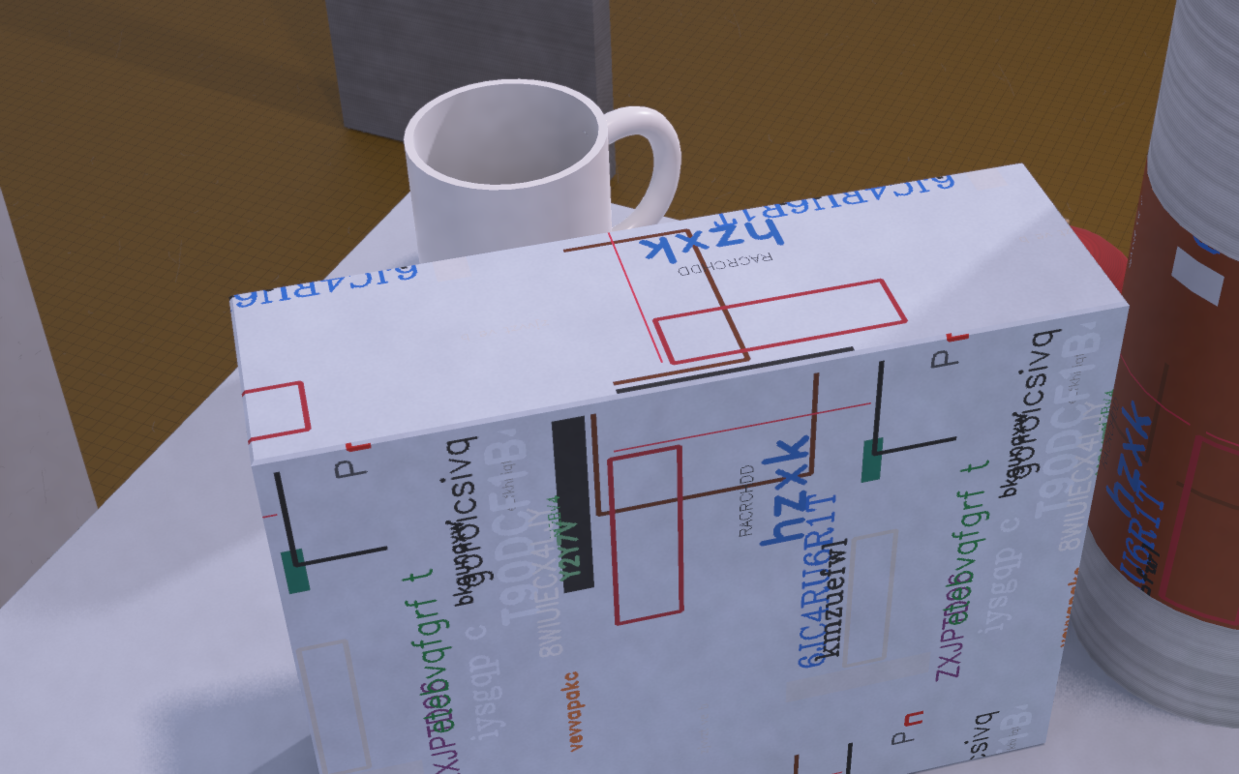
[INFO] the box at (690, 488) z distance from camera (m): 0.411
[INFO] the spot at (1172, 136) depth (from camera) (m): 0.427
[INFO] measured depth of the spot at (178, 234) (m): 2.055
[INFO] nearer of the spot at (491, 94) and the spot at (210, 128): spot at (491, 94)
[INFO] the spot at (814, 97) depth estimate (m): 2.236
